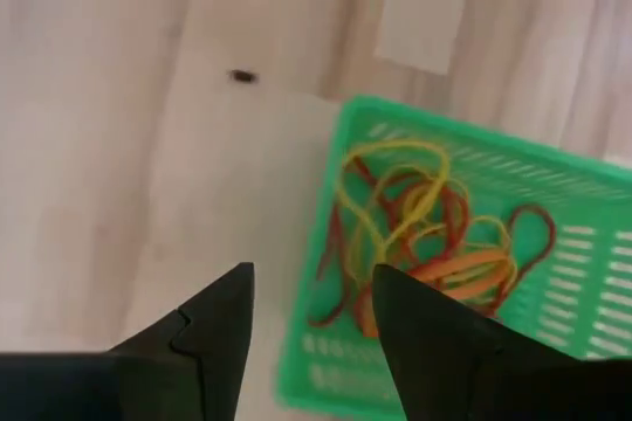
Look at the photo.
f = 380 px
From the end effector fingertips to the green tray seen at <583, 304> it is 15 centimetres.
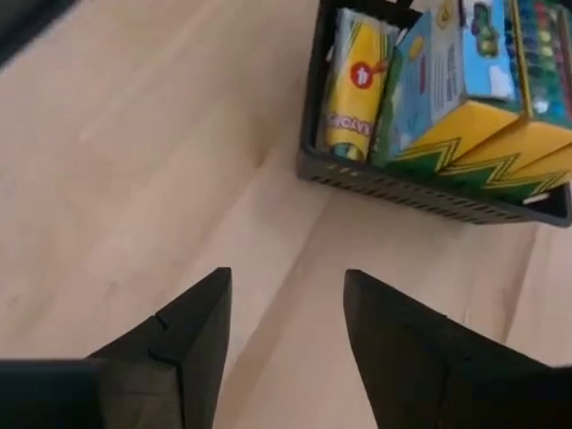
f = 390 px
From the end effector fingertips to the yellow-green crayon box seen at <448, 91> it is 11 centimetres.
